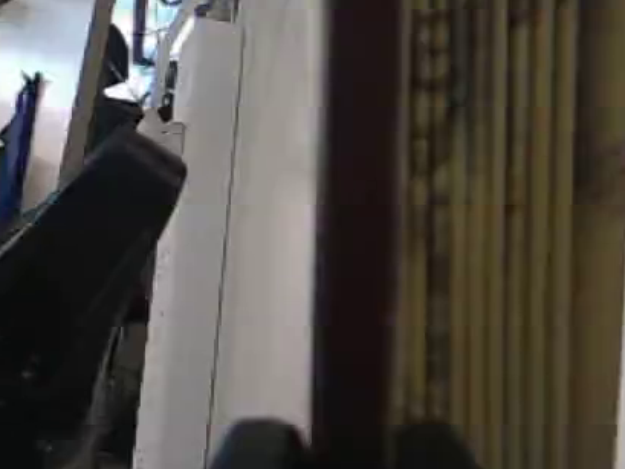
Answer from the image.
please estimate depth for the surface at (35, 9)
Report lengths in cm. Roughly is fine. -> 214
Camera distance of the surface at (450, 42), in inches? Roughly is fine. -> 4
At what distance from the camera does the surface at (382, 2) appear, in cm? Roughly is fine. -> 10
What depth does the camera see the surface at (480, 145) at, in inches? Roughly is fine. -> 4
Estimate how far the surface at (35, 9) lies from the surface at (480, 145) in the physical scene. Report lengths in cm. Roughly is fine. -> 210
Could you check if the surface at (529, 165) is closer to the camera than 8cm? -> no
